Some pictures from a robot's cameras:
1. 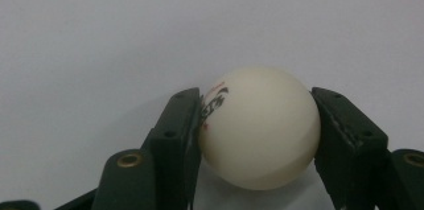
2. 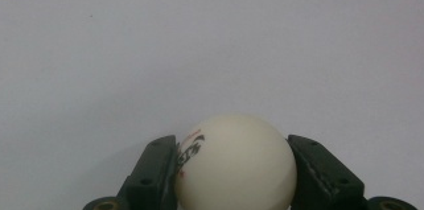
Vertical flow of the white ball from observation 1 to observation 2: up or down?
down
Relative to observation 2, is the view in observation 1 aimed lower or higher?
lower
